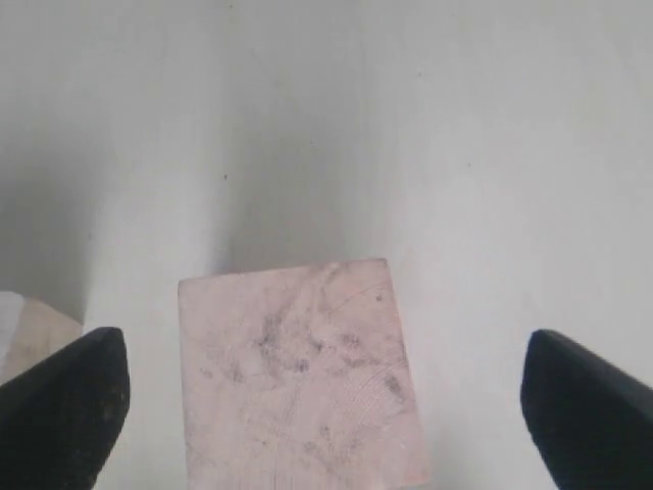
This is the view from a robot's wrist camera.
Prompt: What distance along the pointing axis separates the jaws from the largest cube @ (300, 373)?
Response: 1.7 in

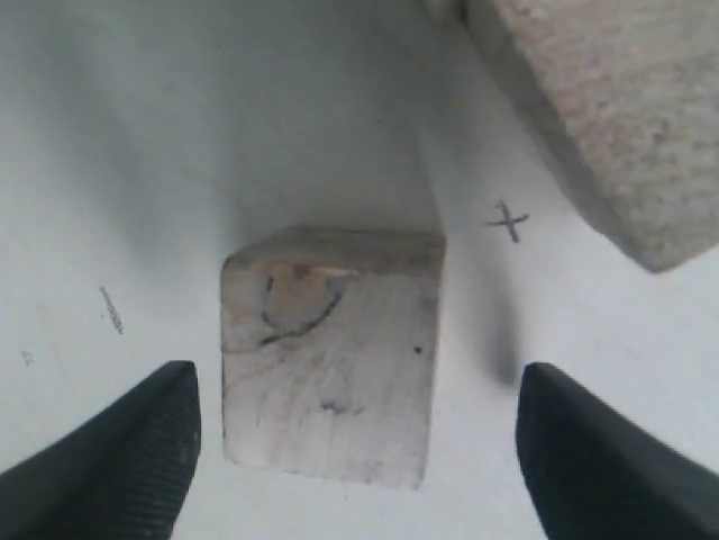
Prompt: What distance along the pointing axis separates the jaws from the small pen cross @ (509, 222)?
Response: 0.7 in

